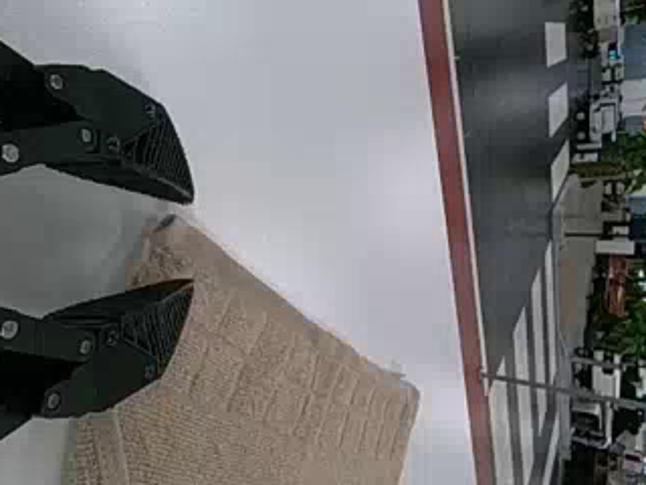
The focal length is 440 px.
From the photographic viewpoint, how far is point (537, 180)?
5.213m

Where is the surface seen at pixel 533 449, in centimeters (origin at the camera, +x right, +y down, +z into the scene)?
(256.3, 251.6, 516.3)

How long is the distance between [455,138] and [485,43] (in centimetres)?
110.0

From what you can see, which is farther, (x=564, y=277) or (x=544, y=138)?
(x=564, y=277)

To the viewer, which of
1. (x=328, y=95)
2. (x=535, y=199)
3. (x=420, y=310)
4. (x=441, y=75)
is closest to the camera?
(x=328, y=95)

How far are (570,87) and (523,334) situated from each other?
5.075 metres

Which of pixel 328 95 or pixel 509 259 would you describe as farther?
pixel 509 259

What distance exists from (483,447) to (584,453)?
5.425m

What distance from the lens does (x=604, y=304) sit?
400.79 inches

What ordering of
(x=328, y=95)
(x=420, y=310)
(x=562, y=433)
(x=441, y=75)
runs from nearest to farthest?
(x=328, y=95) → (x=420, y=310) → (x=441, y=75) → (x=562, y=433)

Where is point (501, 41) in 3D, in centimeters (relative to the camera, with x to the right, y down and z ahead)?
(158.7, -178.5, 377.8)

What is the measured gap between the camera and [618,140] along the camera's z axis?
26.478 ft

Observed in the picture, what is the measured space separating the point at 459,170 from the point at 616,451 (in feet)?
24.777

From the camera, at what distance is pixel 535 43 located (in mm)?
5001

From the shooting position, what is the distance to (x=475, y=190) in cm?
326.7

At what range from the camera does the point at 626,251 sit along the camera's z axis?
1129.5cm

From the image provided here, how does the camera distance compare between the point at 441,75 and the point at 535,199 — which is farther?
the point at 535,199

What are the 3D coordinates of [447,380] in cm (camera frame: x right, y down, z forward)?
(14.4, 16.0, 49.9)

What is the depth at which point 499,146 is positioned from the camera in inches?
149.10

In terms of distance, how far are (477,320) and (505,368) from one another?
107.3cm

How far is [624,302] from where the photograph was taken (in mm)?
10222

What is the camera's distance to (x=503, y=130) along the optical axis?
3897mm

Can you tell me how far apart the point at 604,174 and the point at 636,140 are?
4.056ft
